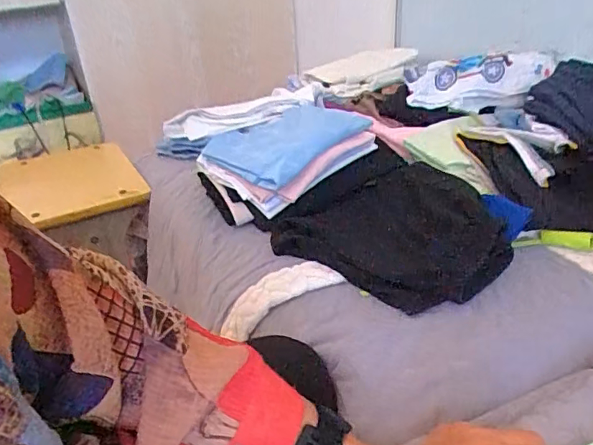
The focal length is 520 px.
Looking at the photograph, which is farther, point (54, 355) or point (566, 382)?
point (566, 382)

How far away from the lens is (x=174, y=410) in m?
0.295

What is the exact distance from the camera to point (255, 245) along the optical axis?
2.247 feet

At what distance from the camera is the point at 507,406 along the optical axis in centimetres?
44.4

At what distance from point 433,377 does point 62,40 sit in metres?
1.768

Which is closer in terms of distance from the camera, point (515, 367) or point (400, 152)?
point (515, 367)

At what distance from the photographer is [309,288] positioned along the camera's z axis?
0.588 m

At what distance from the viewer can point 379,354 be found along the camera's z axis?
19.05 inches

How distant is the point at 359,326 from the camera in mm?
526

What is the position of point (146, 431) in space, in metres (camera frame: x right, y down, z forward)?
(-0.085, 0.118, 0.292)

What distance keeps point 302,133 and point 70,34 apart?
1.382m

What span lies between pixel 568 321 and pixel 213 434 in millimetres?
376

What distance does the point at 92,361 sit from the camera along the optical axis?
0.259 metres

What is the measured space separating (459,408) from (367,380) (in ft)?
0.268

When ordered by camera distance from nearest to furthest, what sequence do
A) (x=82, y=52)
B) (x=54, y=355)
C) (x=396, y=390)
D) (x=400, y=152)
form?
(x=54, y=355) < (x=396, y=390) < (x=400, y=152) < (x=82, y=52)

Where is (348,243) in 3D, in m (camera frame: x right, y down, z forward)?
(0.064, 0.026, 0.642)

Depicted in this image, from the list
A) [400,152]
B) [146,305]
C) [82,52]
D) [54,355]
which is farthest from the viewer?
[82,52]

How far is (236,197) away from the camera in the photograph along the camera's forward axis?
73.3cm

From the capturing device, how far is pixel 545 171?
25.80 inches

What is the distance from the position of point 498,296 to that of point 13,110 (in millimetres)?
1601

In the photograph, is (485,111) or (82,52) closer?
(485,111)

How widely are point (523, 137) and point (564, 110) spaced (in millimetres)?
78

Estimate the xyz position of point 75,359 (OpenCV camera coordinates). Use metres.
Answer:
(-0.108, 0.067, 0.253)
